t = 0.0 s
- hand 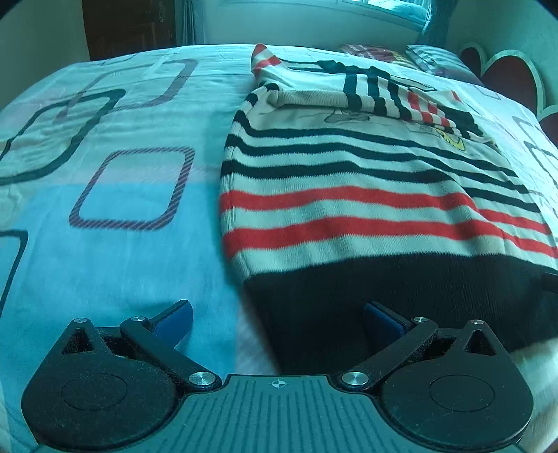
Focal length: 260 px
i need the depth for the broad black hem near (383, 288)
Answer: 0.158 m.
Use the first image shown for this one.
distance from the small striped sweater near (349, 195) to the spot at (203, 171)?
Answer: 0.131 m.
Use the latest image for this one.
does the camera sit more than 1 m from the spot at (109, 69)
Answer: No.
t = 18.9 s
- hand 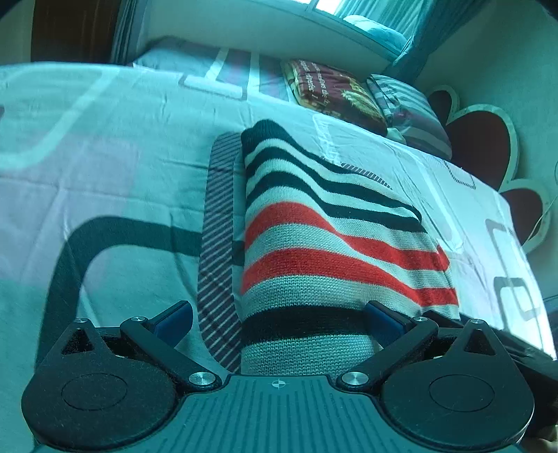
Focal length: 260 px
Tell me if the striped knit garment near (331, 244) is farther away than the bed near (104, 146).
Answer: No.
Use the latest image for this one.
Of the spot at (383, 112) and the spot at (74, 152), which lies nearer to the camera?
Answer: The spot at (74, 152).
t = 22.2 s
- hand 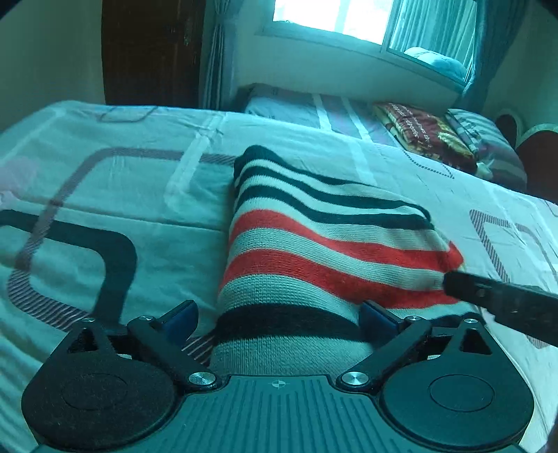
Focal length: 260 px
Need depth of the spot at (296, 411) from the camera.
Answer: 0.051 m.
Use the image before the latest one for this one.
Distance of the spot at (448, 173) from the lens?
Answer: 0.485 m.
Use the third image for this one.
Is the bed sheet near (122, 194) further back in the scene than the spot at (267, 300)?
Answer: Yes.
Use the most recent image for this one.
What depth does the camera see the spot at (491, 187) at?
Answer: 0.432 m.
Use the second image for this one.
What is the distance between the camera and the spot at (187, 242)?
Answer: 0.191 m.
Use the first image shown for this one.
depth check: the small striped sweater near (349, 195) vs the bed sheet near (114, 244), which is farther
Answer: The small striped sweater.
